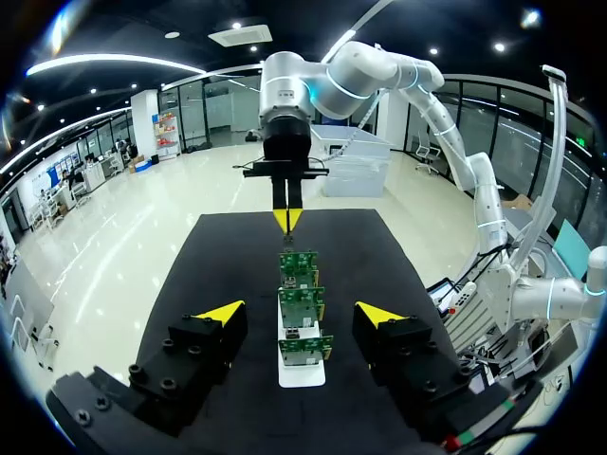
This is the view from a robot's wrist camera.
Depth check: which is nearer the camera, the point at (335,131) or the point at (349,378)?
The point at (349,378), it seems.

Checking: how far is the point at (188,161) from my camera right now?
Approximately 4.18 m.

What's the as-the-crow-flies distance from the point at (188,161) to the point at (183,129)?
Roughly 1.52 m.

